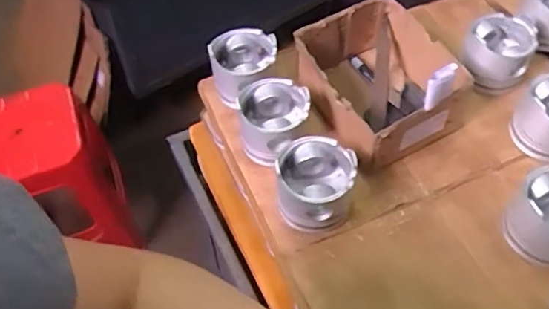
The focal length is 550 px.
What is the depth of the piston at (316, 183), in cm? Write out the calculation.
Opposite edges: (316, 136), (316, 230)
Physical span ~ 11.4 cm
Apparent span = 230 - 136 = 94 px
Depth = focal length * physical span / apparent span = 550 * 11.4 / 94 = 66.7 cm
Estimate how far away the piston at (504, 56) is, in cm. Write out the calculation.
Opposite edges: (499, 12), (499, 90)
Physical span ~ 11.4 cm
Apparent span = 90 - 12 = 78 px
Depth = focal length * physical span / apparent span = 550 * 11.4 / 78 = 80.4 cm
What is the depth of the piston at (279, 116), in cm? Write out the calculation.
Opposite edges: (270, 77), (270, 166)
Physical span ~ 11.9 cm
Apparent span = 166 - 77 = 89 px
Depth = focal length * physical span / apparent span = 550 * 11.9 / 89 = 73.5 cm
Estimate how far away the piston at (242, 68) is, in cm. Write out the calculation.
Opposite edges: (236, 28), (236, 109)
Physical span ~ 11.6 cm
Apparent span = 109 - 28 = 81 px
Depth = focal length * physical span / apparent span = 550 * 11.6 / 81 = 78.8 cm
